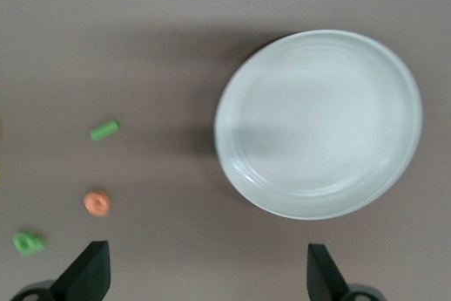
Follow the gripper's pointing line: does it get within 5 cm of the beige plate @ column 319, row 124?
nope

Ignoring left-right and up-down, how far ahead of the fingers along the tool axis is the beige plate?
18.9 cm

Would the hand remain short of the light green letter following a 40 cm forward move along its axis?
nope

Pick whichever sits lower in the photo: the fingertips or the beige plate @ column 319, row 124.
the fingertips

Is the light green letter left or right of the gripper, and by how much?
left 23.3 cm

